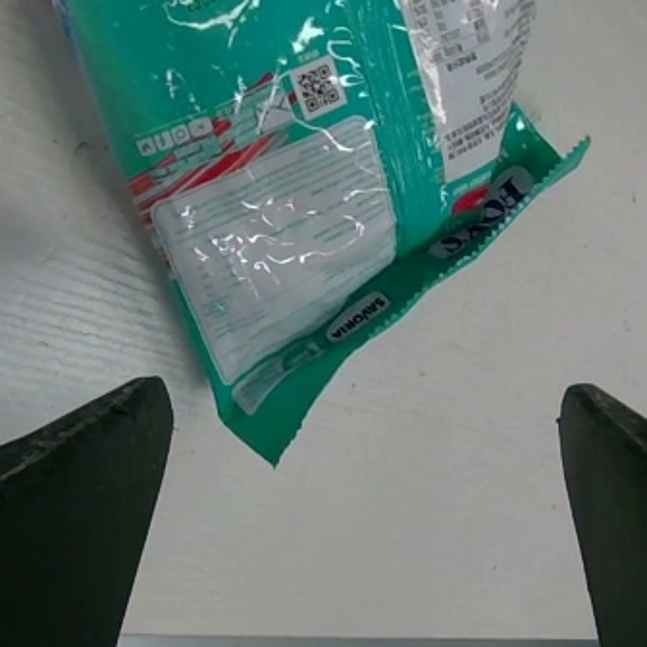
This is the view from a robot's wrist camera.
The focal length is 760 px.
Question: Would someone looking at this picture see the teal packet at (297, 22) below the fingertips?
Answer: no

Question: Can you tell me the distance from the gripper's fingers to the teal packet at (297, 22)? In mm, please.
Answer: 86 mm

